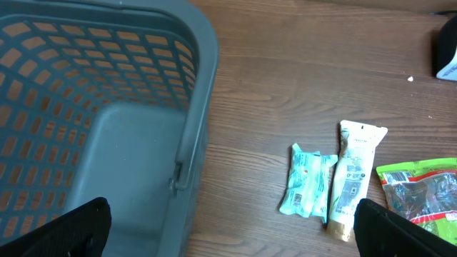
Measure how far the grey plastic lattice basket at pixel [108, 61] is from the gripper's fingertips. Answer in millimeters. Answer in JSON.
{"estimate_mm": 308}
